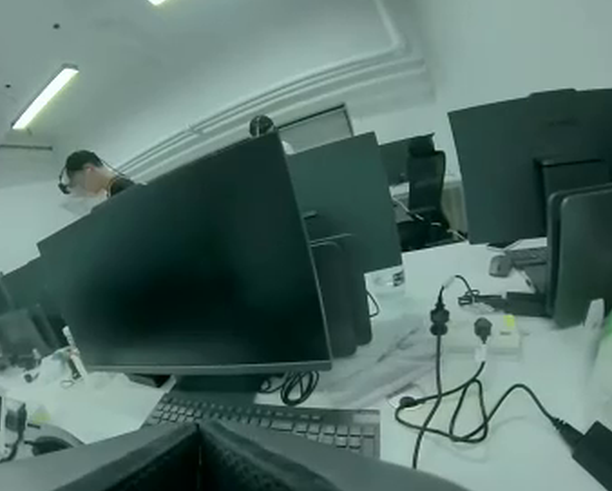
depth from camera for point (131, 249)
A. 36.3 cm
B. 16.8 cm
A
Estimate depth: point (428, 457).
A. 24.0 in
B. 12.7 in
B
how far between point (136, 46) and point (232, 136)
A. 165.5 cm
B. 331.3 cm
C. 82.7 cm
A
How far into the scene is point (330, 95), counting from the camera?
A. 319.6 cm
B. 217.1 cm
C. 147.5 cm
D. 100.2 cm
A
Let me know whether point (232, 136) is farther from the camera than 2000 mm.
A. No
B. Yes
B
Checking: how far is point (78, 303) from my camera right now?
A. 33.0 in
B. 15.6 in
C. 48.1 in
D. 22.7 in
B
